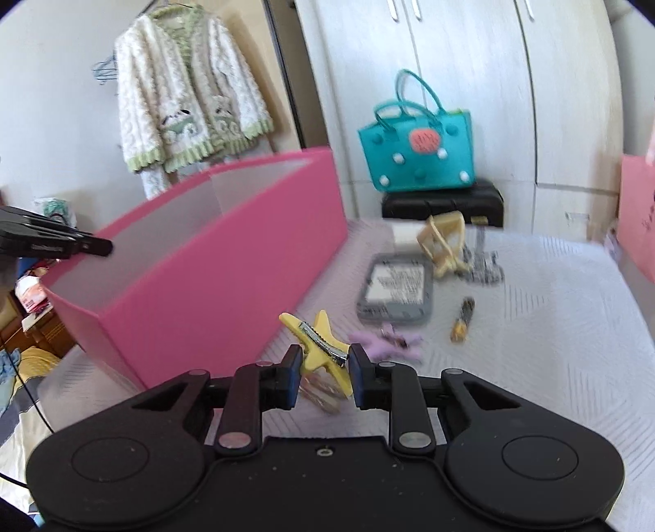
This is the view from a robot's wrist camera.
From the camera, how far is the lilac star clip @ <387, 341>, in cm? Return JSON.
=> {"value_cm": 21.6}
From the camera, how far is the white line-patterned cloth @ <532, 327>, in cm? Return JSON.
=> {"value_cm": 19.3}
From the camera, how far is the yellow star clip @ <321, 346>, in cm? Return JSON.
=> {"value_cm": 14.1}
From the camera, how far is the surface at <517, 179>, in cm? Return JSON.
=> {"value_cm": 80.9}
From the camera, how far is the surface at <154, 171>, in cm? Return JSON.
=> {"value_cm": 86.5}
